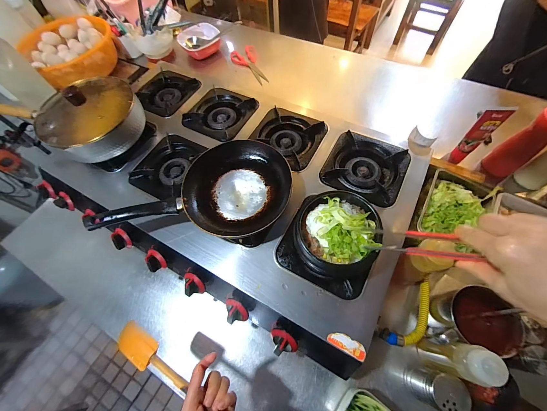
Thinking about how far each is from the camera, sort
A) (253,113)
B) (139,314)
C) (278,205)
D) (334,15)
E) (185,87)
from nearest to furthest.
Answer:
(278,205)
(139,314)
(253,113)
(185,87)
(334,15)

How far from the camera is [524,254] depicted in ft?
0.591

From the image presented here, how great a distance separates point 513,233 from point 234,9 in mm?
2024

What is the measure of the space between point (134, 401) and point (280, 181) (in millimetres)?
1390

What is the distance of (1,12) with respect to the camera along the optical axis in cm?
73.6

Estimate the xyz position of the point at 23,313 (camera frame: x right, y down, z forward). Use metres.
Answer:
(-1.657, 0.715, 1.567)

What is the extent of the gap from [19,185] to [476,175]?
1.983 meters

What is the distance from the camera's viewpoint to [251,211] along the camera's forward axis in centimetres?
52.6

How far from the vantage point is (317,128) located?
2.126 ft

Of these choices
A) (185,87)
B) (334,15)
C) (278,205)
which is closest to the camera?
(278,205)

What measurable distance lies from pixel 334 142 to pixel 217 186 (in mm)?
316

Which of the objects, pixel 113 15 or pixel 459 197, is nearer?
pixel 459 197

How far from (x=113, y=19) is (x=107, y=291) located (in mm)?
906

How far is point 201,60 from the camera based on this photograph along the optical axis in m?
0.902

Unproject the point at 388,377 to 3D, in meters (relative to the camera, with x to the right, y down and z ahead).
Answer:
(0.246, 0.369, 0.508)

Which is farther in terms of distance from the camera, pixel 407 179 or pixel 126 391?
pixel 126 391

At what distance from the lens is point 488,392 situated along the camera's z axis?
46.3 centimetres

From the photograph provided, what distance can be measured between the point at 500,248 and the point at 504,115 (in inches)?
20.66

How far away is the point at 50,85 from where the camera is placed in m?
0.715

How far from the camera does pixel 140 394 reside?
1.174m

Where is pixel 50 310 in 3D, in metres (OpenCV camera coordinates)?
(-1.563, 0.735, 1.656)

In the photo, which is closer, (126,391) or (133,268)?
(133,268)

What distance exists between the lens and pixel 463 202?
1.970 ft
